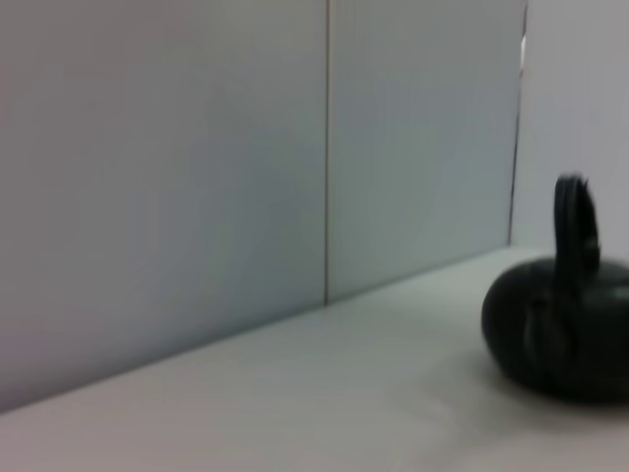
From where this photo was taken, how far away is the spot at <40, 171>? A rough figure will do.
Somewhere near 41 centimetres.
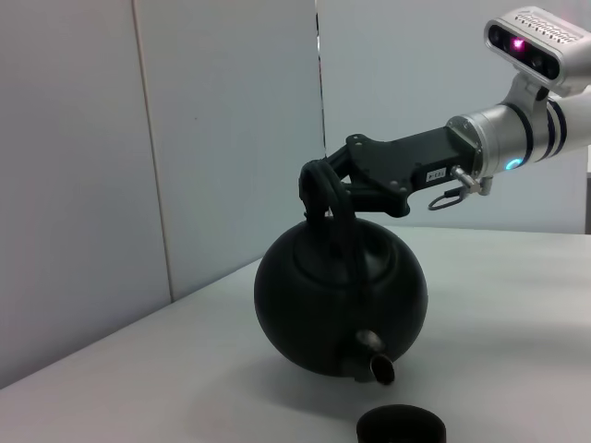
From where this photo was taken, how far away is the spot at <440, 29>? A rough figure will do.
Somewhere near 83 centimetres.
